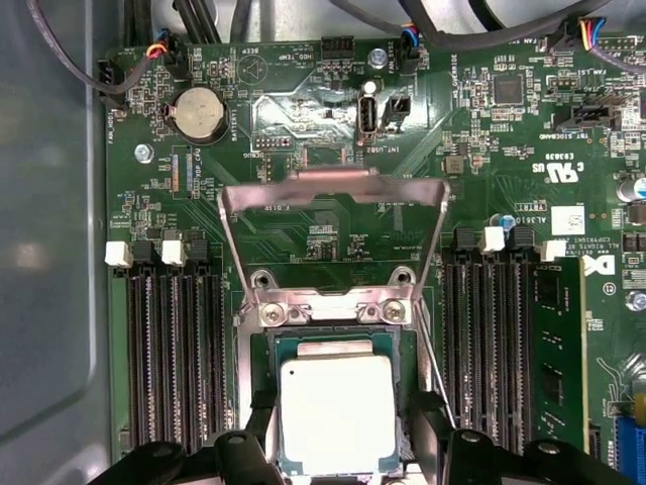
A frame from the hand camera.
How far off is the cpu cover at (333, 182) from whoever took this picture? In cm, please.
Approx. 15.7 centimetres
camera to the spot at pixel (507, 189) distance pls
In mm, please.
Approx. 158 millimetres
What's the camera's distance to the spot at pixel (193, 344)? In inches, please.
Approx. 6.1 inches
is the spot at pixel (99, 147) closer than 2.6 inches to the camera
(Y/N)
N
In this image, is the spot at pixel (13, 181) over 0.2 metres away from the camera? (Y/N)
N
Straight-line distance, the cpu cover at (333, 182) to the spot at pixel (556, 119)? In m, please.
Approx. 0.093 metres
